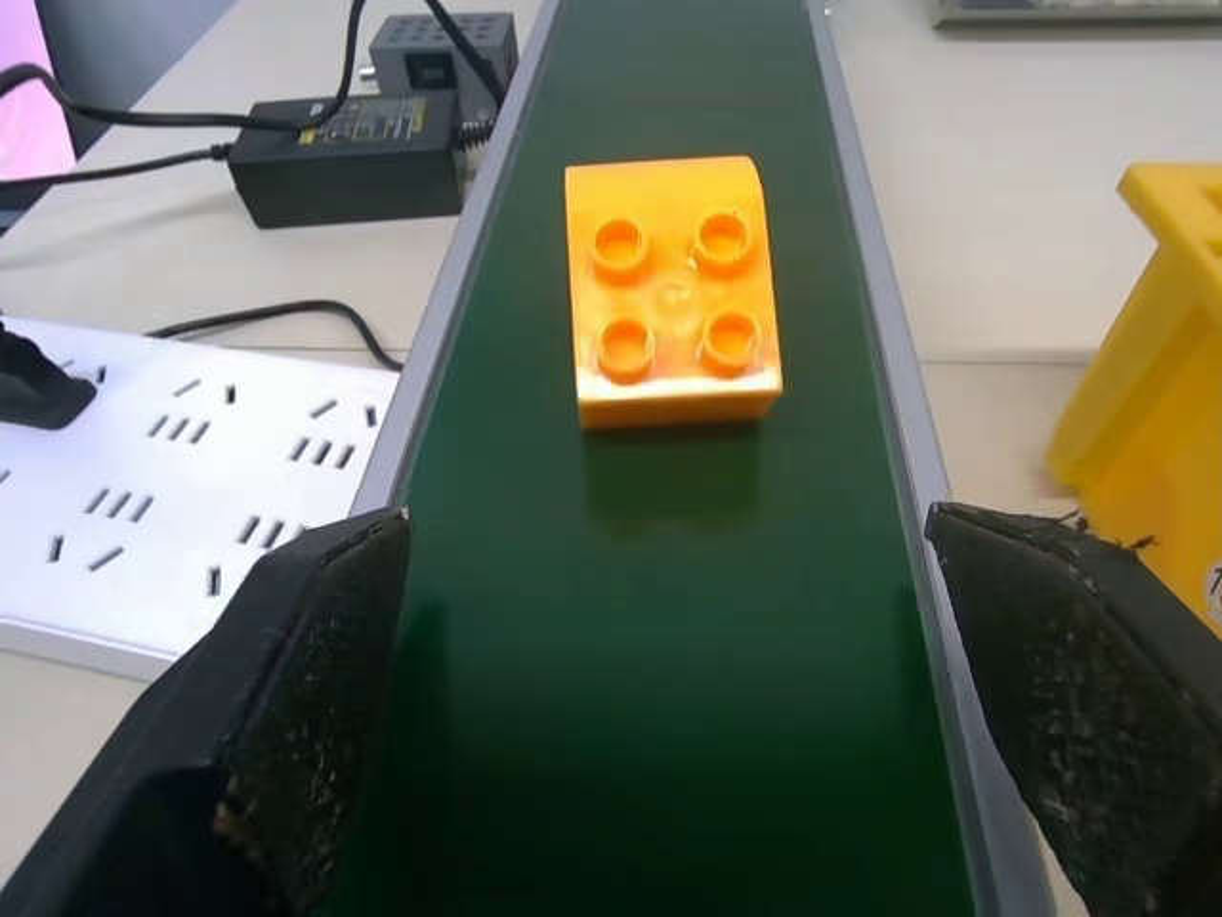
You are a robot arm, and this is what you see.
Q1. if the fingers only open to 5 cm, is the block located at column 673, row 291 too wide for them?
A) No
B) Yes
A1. A

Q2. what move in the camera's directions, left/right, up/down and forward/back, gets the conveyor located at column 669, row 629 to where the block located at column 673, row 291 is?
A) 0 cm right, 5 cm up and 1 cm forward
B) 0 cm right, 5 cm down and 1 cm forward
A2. A

